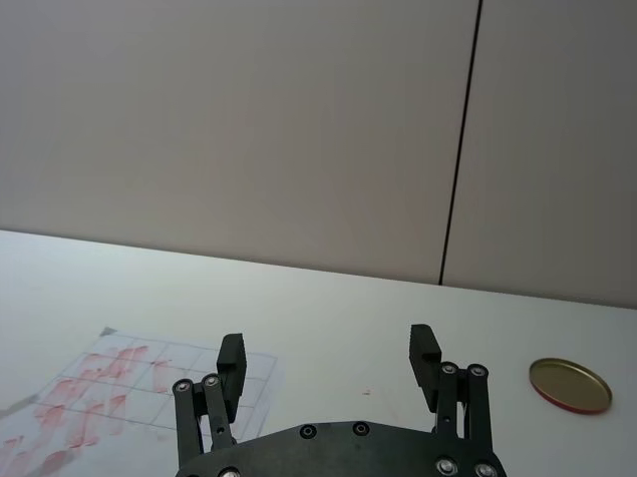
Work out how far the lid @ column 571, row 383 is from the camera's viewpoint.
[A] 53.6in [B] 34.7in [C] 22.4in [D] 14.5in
D
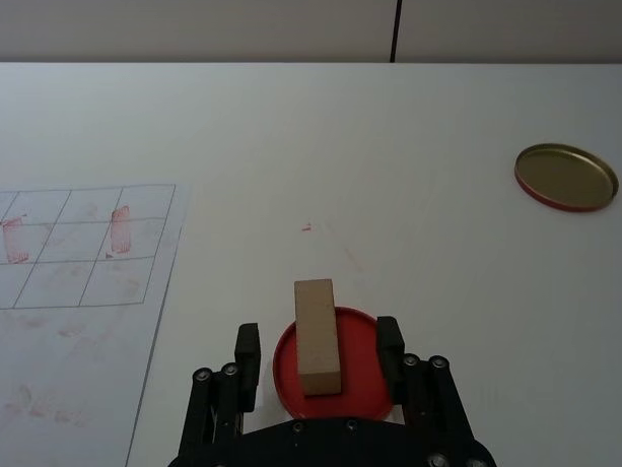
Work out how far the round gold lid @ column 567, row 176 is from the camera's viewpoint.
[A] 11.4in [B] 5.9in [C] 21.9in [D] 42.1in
A
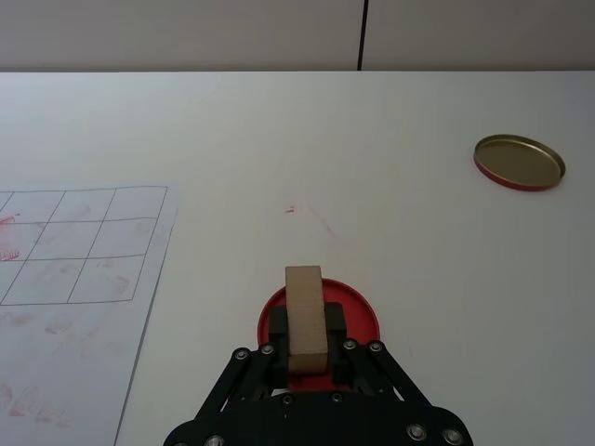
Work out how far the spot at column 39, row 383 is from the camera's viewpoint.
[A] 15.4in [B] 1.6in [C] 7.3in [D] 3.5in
C
